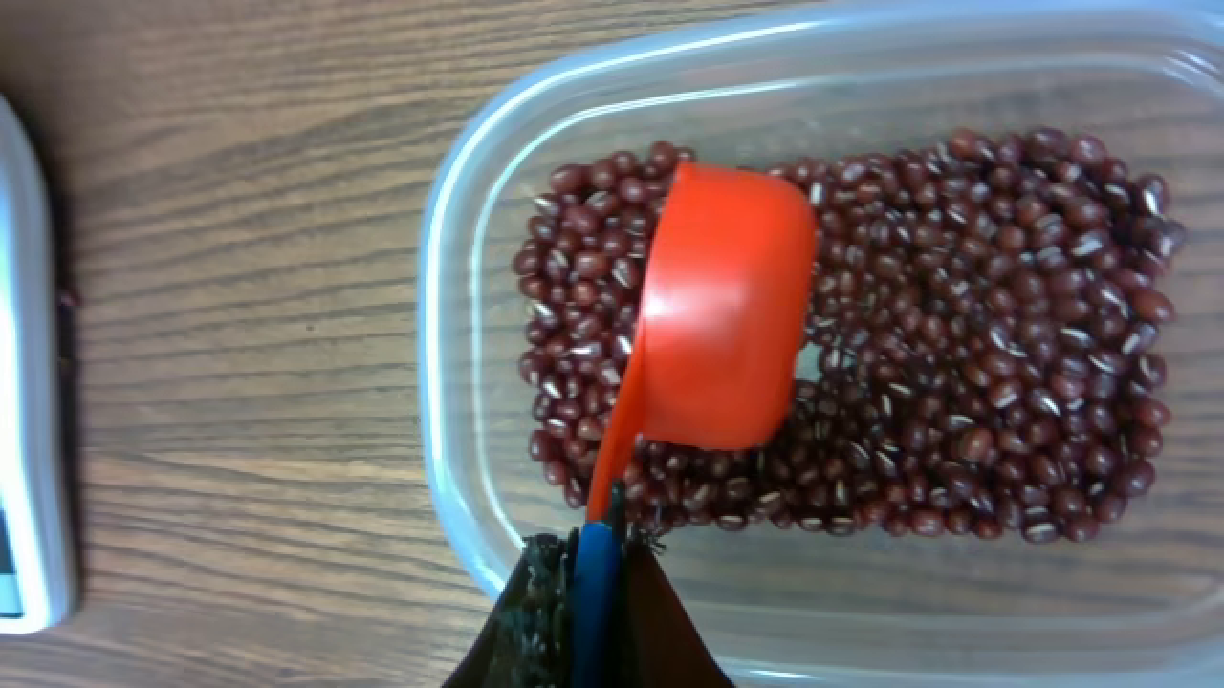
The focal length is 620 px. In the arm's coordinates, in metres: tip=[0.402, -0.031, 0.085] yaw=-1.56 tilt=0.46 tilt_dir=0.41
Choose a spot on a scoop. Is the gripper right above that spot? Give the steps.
Scoop: pixel (723, 306)
Going straight down, the gripper lands at: (653, 481)
Offset right in the image ≈ 0.017 m
Offset up in the image ≈ 0.042 m
Image right, in the arm's axes = (cos(yaw), sin(yaw)) = (cos(-1.56), sin(-1.56)) = (0.011, -1.000)
Image up, in the arm's axes = (-sin(yaw), cos(yaw)) = (1.000, 0.011)
Move = offset right * image right + offset up * image up = 0.017 * (0.011, -1.000) + 0.042 * (1.000, 0.011) = (0.042, -0.017) m
Goal = tip + move = (0.402, -0.031) + (0.042, -0.017) = (0.444, -0.048) m
Distance to move = sqrt(0.042^2 + (-0.017)^2) = 0.045 m
Lined up (within 0.02 m)? 0.045 >= 0.02, so no
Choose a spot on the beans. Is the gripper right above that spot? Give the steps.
Beans: pixel (957, 383)
Going straight down, the gripper lands at: (653, 481)
Offset right in the image ≈ 0.070 m
Offset up in the image ≈ 0.025 m
Image right, in the arm's axes = (cos(yaw), sin(yaw)) = (cos(-1.56), sin(-1.56)) = (0.011, -1.000)
Image up, in the arm's axes = (-sin(yaw), cos(yaw)) = (1.000, 0.011)
Move = offset right * image right + offset up * image up = 0.070 * (0.011, -1.000) + 0.025 * (1.000, 0.011) = (0.026, -0.070) m
Goal = tip + move = (0.402, -0.031) + (0.026, -0.070) = (0.428, -0.101) m
Distance to move = sqrt(0.026^2 + (-0.070)^2) = 0.075 m
Lined up (within 0.02 m)? 0.075 >= 0.02, so no
